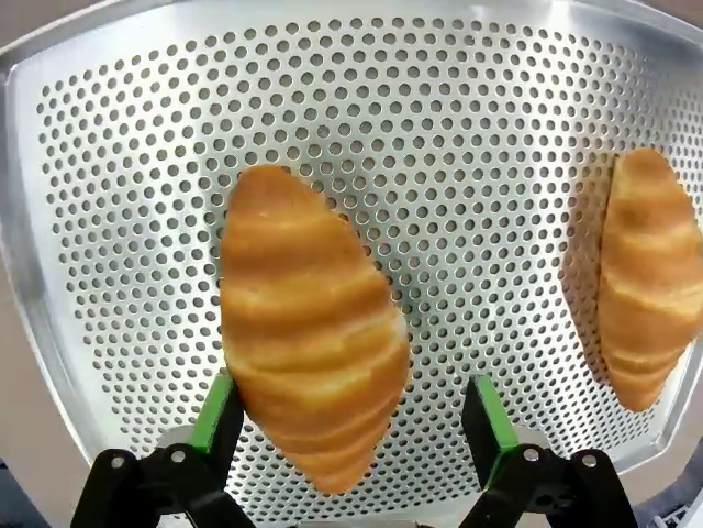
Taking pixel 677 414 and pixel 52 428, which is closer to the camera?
pixel 52 428

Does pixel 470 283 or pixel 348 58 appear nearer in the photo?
pixel 348 58

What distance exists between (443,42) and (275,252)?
10.4 centimetres

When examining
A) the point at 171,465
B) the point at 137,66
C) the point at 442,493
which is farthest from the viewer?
the point at 442,493

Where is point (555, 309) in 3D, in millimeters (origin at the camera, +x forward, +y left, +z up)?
(178, -100, -19)

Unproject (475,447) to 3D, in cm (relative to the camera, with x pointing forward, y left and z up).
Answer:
(11.3, -3.9, -5.6)

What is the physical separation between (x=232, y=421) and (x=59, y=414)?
14.7 centimetres

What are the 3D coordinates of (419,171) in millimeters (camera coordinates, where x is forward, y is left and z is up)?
(151, -26, 39)

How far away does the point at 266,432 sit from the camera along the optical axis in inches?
5.53

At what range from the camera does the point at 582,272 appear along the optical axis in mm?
173

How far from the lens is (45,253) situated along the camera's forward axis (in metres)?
0.145

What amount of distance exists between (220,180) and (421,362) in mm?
119

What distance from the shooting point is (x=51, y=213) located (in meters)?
0.140

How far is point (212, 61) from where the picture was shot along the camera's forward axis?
130mm

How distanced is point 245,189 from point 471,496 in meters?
0.222

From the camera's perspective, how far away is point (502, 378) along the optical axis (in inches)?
7.36

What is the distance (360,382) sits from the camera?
4.97 inches

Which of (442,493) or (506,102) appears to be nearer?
(506,102)

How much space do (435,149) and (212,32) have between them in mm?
99

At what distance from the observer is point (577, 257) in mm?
171

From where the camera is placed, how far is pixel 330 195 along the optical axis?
0.496 feet

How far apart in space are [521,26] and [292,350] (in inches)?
6.17

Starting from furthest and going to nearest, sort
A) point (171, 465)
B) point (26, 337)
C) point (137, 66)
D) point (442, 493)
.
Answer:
point (442, 493), point (26, 337), point (137, 66), point (171, 465)
